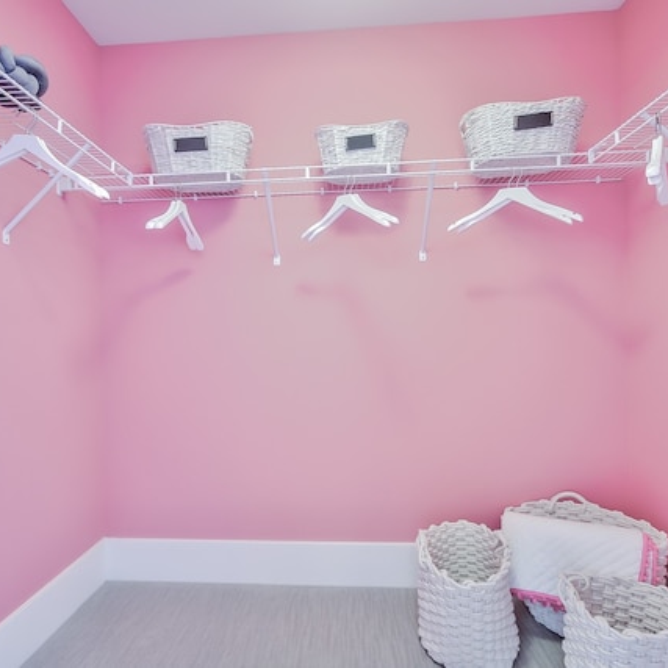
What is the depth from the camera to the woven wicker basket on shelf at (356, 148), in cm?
170.2
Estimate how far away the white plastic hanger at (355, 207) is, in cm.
163.2
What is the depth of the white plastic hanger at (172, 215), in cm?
168.2
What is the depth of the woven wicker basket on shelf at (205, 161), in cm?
175.1
